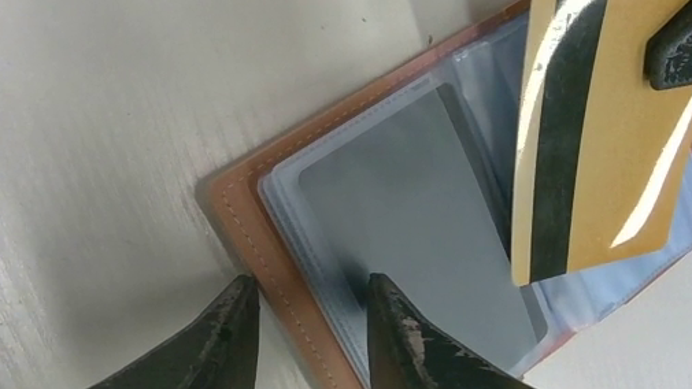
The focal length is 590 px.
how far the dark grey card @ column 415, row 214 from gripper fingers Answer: about 3.6 centimeters
